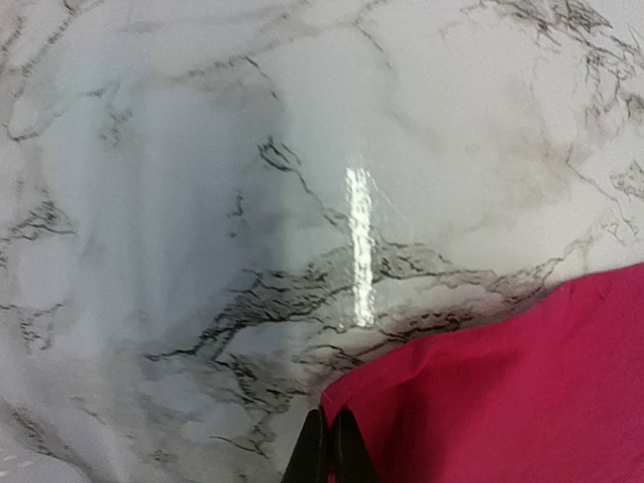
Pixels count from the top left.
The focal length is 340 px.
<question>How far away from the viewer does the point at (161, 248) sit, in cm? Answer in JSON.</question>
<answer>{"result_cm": 10.1}</answer>
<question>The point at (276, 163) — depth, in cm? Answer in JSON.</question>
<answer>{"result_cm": 10.4}</answer>
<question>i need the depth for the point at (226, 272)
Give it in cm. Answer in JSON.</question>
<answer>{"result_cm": 10.3}</answer>
